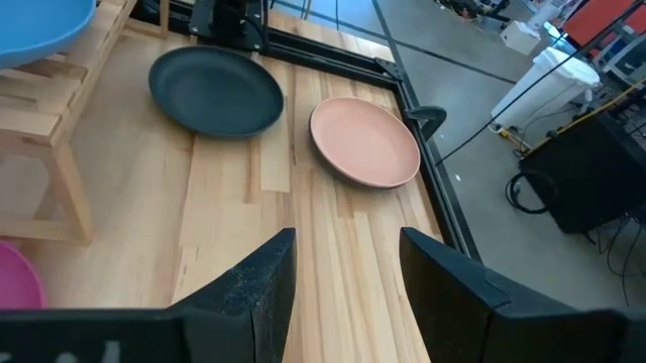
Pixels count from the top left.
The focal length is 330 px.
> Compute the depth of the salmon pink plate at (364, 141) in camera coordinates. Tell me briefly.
Maybe 0.590 meters.
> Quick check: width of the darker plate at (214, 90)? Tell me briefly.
Somewhere near 0.193 meters.
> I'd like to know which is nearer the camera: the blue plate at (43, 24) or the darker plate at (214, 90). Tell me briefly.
The blue plate sits closer.
